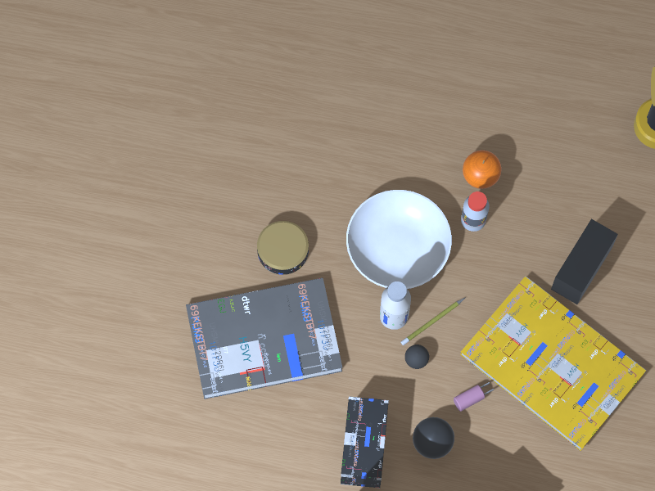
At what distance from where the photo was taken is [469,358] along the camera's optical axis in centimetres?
332.2

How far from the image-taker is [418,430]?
10.643ft

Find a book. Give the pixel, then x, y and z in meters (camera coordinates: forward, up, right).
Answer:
(264, 338), at (3.324, -0.151, -0.103)

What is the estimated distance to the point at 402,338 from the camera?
10.991ft

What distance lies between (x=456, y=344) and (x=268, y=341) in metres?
0.307

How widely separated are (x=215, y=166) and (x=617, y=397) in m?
0.770

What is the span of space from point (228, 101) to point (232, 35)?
122mm

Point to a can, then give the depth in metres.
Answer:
(282, 247), 3.363 metres

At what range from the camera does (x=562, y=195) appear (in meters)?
3.431

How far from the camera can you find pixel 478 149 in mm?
3457

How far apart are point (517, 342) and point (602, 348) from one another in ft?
0.450

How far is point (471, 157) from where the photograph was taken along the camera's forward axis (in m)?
3.398

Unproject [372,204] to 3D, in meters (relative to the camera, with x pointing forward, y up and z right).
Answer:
(3.396, 0.069, 0.075)

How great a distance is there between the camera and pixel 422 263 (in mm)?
3385

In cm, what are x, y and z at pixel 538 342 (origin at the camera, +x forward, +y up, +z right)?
(333.1, -15.8, 34.3)

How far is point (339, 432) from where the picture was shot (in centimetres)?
329.9
